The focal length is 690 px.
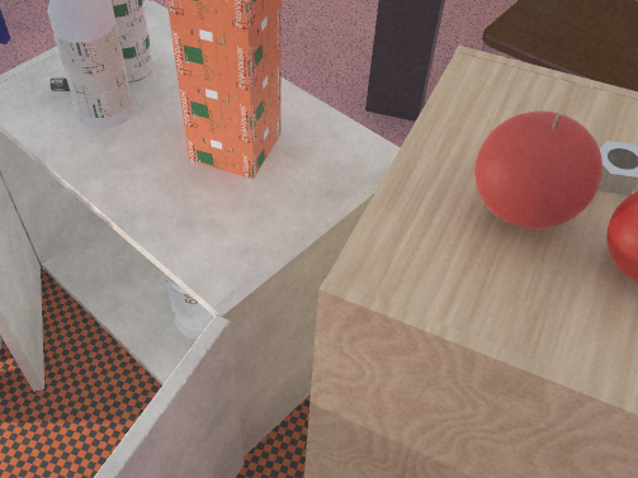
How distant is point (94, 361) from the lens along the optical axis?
2.915ft

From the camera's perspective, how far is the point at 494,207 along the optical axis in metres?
0.438

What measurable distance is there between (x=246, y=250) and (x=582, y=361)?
0.316 meters

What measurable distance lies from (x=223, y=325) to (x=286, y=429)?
318 mm

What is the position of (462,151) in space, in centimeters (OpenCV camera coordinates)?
(10.0, -6.1, 50.5)

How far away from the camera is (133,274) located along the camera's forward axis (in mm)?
969

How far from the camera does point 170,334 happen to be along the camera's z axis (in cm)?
90.8

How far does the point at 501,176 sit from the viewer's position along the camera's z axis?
42.2 centimetres

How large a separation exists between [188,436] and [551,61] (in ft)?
5.174

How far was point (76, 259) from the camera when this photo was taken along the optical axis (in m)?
0.982

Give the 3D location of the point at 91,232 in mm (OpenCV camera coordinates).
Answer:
(-340, -10, 1015)

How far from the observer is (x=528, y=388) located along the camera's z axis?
0.401 metres

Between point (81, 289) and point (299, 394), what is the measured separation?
0.347 metres

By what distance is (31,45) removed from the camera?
8.559 feet

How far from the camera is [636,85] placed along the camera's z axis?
1803 mm

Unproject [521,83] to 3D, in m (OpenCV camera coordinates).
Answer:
(0.156, -0.120, 0.558)
